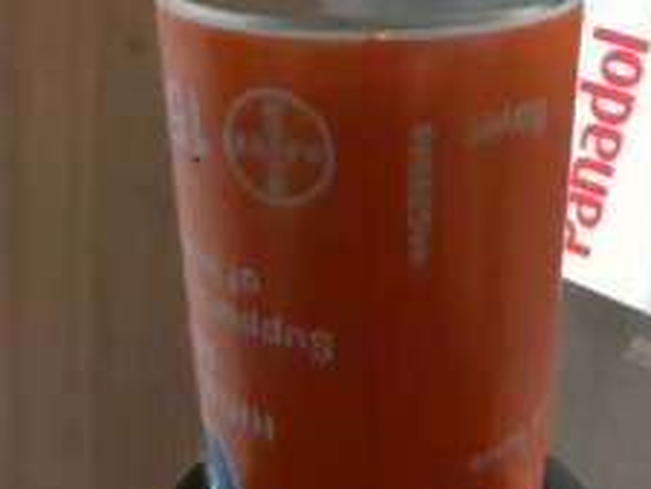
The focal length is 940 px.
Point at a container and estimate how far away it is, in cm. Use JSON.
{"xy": [368, 59], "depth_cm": 5.7}
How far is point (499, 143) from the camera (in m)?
0.061
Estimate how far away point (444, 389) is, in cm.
6.6
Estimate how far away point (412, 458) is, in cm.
6.7
